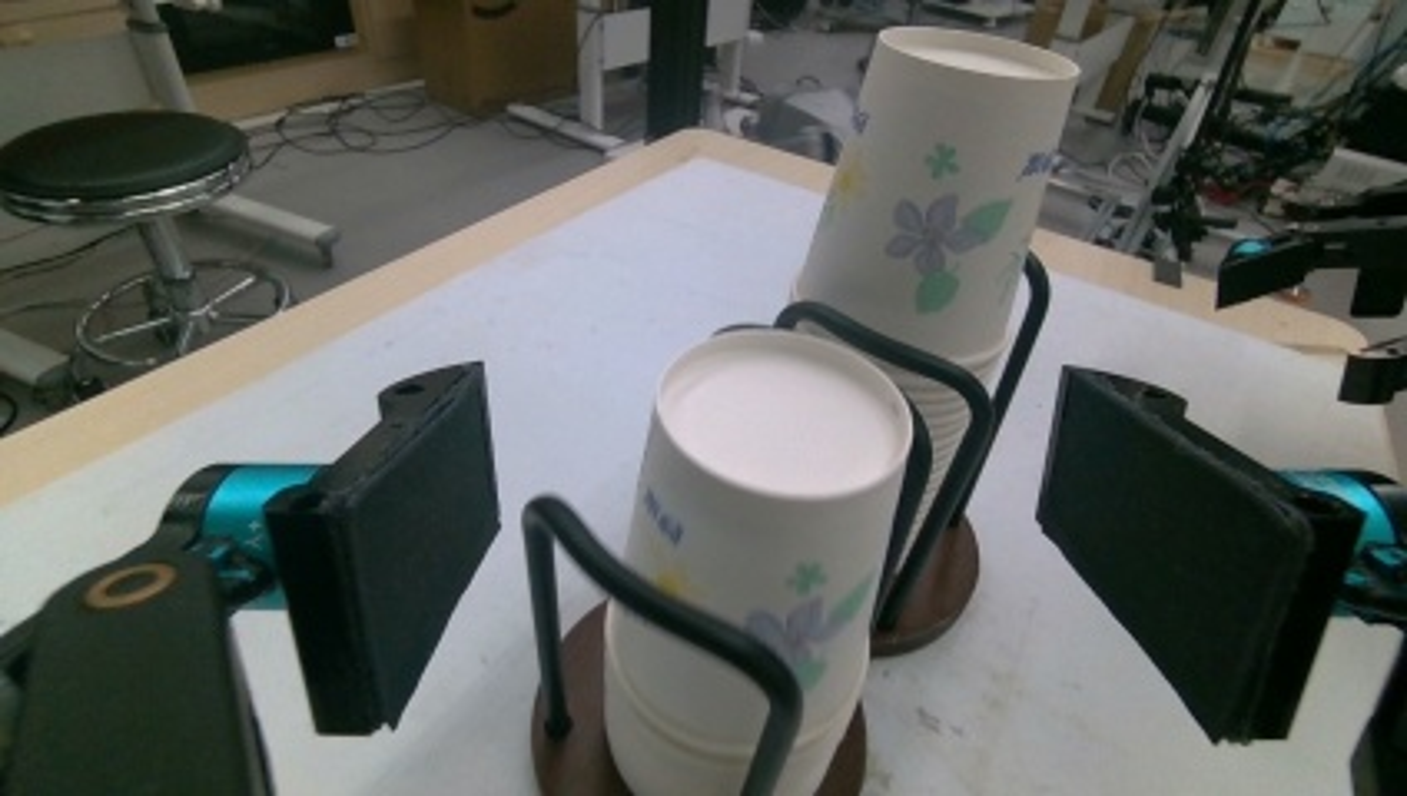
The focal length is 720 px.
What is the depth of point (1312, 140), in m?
2.493
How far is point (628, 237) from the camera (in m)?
0.505
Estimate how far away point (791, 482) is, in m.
0.142
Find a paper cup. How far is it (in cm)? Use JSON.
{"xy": [924, 223], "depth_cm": 19.3}
